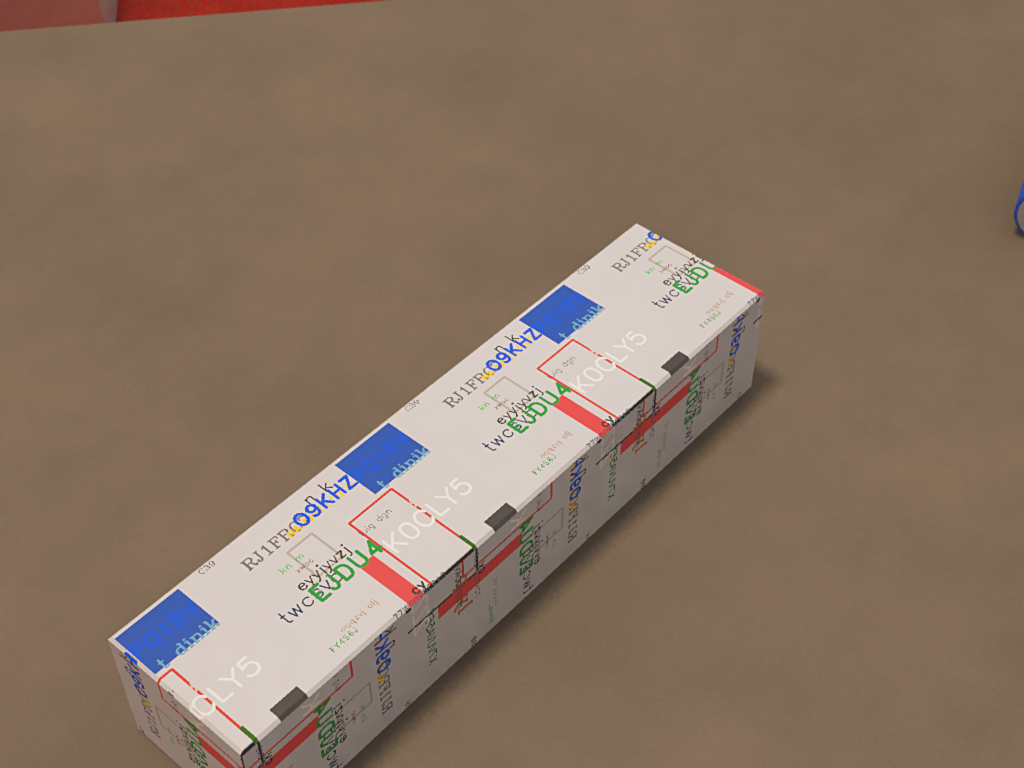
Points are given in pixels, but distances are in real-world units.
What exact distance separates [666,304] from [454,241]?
0.099 m

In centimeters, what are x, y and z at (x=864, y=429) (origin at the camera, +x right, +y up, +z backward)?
(9.8, -1.3, -43.1)

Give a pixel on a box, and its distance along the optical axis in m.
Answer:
(440, 517), 0.361 m

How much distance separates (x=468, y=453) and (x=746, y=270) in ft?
0.464

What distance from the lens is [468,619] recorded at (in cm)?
37.1

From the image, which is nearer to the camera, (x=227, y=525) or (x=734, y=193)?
(x=227, y=525)

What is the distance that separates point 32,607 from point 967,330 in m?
0.275

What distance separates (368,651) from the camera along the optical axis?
0.339m

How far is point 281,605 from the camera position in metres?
0.344

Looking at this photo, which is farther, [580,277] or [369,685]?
[580,277]

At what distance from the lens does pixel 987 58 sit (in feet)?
1.822

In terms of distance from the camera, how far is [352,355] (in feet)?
1.484

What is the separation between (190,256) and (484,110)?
0.118 meters

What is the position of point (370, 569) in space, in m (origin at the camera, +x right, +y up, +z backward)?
(-0.032, -0.042, -0.351)

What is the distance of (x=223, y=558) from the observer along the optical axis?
1.159 feet

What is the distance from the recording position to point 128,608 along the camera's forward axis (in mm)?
390

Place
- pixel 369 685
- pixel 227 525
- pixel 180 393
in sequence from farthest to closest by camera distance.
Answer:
pixel 180 393, pixel 227 525, pixel 369 685

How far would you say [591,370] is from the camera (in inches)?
15.52
